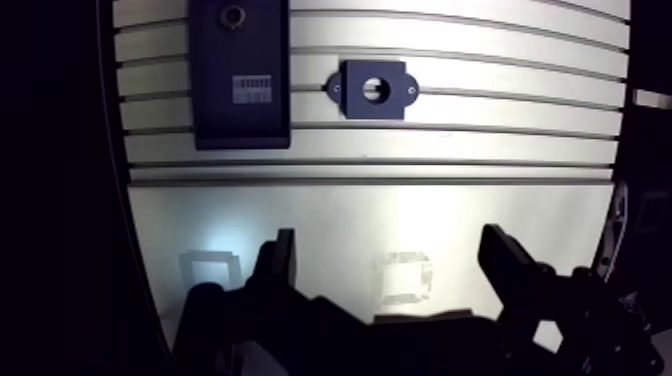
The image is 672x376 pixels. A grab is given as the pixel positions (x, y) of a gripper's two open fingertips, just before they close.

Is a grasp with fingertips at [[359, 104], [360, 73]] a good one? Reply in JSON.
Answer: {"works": false, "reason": "too_narrow"}

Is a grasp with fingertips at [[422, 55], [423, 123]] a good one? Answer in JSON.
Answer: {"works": false, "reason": "misses"}

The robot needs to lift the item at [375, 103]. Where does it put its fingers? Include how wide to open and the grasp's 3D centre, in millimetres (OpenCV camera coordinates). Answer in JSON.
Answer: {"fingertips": [[375, 54], [375, 123]], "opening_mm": 90, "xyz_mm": [69, -131, 476]}

